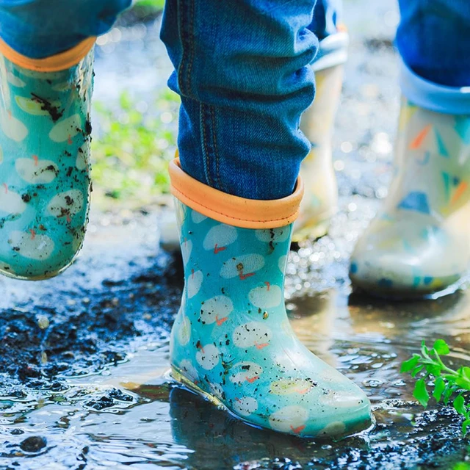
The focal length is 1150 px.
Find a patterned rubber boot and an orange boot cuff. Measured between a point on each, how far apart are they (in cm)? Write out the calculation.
Patterned rubber boot: at (250, 319), depth ≈ 86.5 cm
Orange boot cuff: at (234, 203), depth ≈ 83.8 cm
Offset across the image ≈ 8.7 cm
Depth offset = 86.5 - 83.8 = 2.7 cm
Total distance = √(offset across the image² + depth offset²) = √(8.7² + 2.7²) = 9.1 cm
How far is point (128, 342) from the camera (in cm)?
97.1
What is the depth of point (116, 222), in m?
1.24
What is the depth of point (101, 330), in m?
0.99
